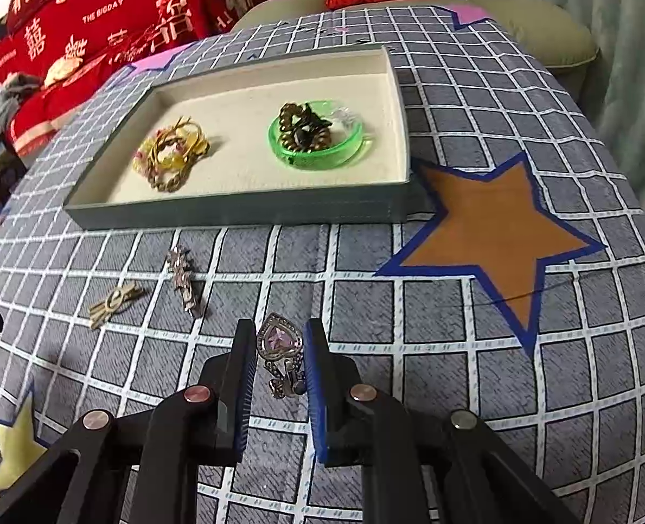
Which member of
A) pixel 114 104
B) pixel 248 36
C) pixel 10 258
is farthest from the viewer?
pixel 248 36

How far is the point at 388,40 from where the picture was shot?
0.37 m

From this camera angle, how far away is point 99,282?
224 mm

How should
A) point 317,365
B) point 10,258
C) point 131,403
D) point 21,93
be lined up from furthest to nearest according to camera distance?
point 21,93
point 10,258
point 131,403
point 317,365

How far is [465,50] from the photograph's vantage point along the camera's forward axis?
33.9 cm

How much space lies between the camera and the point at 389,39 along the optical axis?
371 millimetres

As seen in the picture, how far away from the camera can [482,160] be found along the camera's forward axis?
0.748ft

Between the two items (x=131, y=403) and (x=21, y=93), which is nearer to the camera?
(x=131, y=403)

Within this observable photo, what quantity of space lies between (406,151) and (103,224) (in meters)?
0.25

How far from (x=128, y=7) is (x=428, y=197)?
183.9cm

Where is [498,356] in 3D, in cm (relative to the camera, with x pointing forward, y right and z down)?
(15.5, 9.5, 5.0)

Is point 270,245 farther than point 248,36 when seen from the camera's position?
No

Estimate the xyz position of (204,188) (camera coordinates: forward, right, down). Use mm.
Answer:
(254, -95, -60)

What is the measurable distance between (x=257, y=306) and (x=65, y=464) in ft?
0.49

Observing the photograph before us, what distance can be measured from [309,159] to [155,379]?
0.18m

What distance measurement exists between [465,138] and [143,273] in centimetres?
27.5

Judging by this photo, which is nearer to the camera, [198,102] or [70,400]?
[70,400]

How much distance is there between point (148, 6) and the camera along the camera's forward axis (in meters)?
1.11

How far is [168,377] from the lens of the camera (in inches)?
6.89

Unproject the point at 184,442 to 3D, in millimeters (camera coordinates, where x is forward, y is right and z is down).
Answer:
(58, -27, 38)

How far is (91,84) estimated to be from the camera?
0.94 m

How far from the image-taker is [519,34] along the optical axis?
1.789ft

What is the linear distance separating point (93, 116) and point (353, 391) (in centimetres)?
59.5
